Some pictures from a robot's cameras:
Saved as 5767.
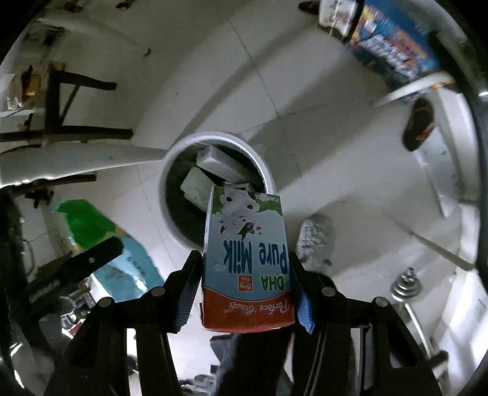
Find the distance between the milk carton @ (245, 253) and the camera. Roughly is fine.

about 0.10 metres

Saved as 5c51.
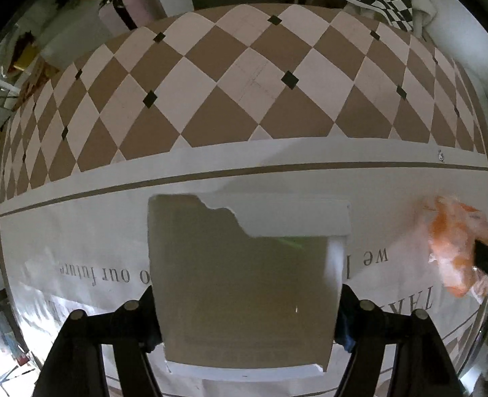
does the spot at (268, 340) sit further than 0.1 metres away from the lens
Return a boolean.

false

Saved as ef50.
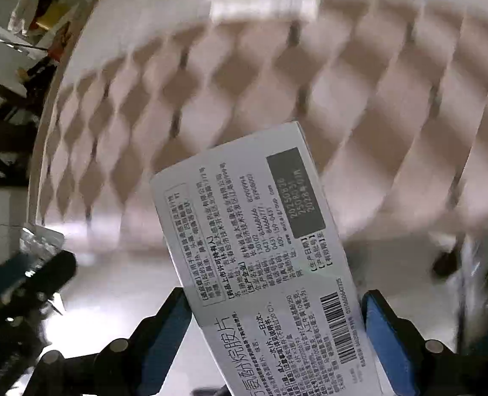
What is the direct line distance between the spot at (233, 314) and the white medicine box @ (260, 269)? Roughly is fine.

about 0.02 metres

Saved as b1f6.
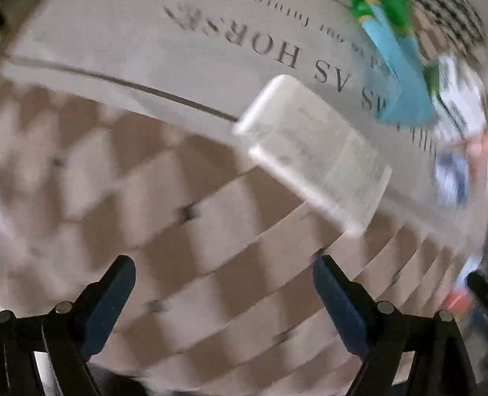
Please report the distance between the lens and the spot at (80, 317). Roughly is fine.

about 0.06 metres

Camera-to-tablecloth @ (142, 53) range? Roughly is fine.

about 0.16 metres

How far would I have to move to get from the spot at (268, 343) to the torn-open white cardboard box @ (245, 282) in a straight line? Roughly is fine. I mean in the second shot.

about 0.03 metres

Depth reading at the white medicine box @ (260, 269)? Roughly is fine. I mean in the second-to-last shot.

about 0.10 metres

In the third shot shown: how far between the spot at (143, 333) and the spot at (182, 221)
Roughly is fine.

about 0.05 metres

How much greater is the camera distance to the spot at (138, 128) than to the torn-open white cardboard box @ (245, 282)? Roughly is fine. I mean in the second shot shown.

about 0.09 metres

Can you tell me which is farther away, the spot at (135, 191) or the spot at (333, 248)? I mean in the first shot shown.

the spot at (135, 191)

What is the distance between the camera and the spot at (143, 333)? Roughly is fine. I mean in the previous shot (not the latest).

about 0.08 metres

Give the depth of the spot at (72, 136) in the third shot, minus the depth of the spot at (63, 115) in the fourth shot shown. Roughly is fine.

0.14 metres

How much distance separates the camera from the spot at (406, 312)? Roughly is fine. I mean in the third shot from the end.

about 0.14 metres

